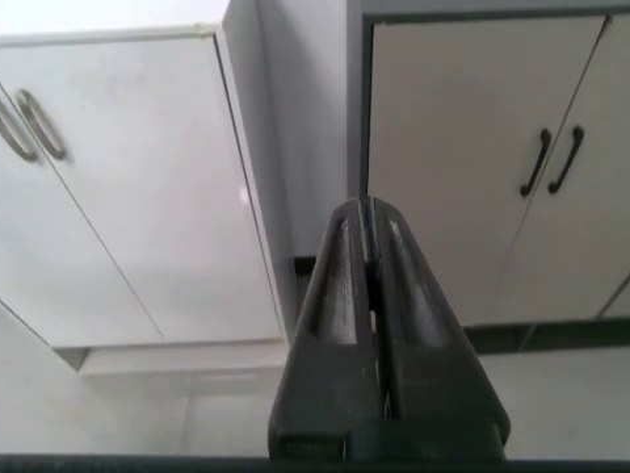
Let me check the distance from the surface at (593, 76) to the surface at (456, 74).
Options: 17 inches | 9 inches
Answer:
9 inches
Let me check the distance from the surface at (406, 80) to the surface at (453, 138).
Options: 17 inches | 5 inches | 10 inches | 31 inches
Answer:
5 inches
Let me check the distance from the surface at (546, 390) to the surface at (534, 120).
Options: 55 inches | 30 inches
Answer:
30 inches
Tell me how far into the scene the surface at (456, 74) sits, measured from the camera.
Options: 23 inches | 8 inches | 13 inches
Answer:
23 inches
